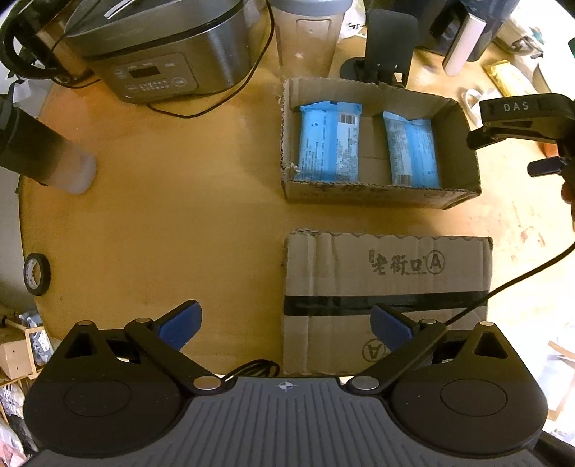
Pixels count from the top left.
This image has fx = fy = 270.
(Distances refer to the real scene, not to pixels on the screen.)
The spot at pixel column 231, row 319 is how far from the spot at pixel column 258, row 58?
As the crow flies, the spot at pixel column 258, row 58 to the spot at pixel column 231, row 319 is 37.4 centimeters.
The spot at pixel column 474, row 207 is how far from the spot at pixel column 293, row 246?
As the crow flies, the spot at pixel column 293, row 246 to the spot at pixel column 474, row 207 is 30.5 centimeters.
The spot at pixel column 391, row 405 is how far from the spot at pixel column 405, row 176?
As the crow flies, the spot at pixel column 405, row 176 to the spot at pixel column 391, row 405 is 28.5 centimeters.
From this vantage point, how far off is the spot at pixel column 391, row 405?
The spot at pixel column 391, row 405 lies at roughly 5.2 centimeters from the camera.
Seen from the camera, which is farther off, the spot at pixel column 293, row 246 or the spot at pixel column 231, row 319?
Between the spot at pixel column 293, row 246 and the spot at pixel column 231, row 319, the object deeper in the scene is the spot at pixel column 231, row 319.
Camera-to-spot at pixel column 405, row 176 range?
The camera sees the spot at pixel column 405, row 176 at a depth of 28.5 centimeters.
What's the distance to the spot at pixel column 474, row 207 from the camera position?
The spot at pixel column 474, row 207 is at a depth of 33.3 centimeters.
